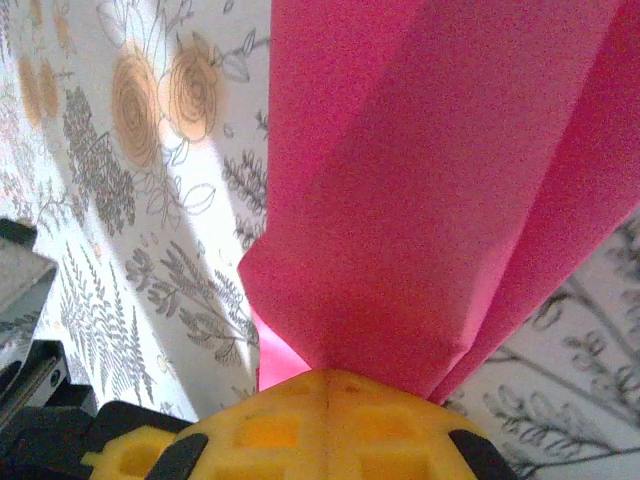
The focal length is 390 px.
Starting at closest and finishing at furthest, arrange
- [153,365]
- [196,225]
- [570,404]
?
[570,404], [196,225], [153,365]

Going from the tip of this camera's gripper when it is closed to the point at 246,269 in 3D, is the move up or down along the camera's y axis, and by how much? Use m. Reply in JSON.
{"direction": "up", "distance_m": 0.028}

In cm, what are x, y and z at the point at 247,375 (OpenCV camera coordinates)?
(-2.4, 4.2, 12.2)

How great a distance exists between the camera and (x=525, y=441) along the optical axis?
0.065m

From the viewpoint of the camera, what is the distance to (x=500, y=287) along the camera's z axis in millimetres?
61

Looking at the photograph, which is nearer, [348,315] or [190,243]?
[348,315]

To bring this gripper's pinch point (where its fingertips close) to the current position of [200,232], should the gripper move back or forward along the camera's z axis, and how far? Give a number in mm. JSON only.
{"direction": "forward", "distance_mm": 32}

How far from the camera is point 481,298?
6.3 cm

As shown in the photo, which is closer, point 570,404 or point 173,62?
point 570,404

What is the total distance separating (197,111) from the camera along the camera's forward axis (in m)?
0.114

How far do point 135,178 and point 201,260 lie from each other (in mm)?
51

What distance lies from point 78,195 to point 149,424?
0.457 feet

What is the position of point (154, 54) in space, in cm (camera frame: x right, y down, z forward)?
(-5.4, -5.9, 12.4)

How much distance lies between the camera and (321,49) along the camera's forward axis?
0.075 m

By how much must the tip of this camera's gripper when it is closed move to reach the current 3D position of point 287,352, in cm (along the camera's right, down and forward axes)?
(-1.0, -0.7, 0.7)

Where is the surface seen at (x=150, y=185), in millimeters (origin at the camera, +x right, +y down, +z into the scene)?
(-64, -20, 144)

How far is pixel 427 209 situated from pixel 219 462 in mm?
50

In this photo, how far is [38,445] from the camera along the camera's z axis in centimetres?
10.2

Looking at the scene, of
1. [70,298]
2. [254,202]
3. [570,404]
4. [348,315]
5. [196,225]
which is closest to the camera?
[570,404]

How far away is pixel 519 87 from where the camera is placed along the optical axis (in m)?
0.053

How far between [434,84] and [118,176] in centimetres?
14.5

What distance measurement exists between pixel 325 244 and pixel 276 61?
0.042 m

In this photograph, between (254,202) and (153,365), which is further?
(153,365)

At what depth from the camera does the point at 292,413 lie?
0.070m

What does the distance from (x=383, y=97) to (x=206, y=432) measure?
0.064m

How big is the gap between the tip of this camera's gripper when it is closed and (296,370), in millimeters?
10

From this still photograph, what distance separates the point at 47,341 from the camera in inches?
5.52
